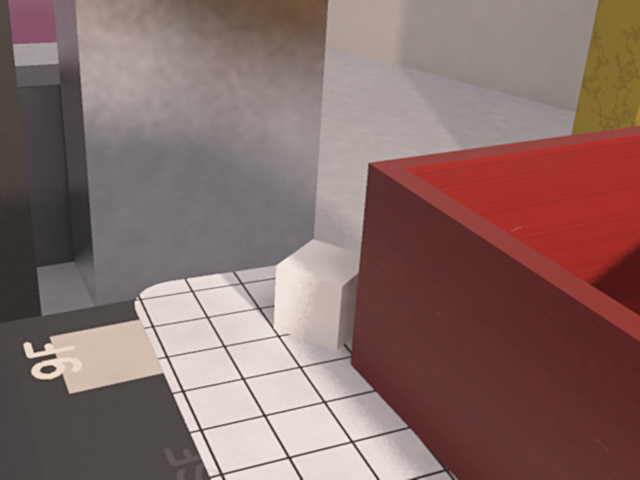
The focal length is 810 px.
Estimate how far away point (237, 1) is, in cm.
180.7
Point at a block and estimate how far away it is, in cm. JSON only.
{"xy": [317, 294], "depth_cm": 28.6}
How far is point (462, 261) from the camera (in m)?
0.216
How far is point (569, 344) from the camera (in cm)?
18.5
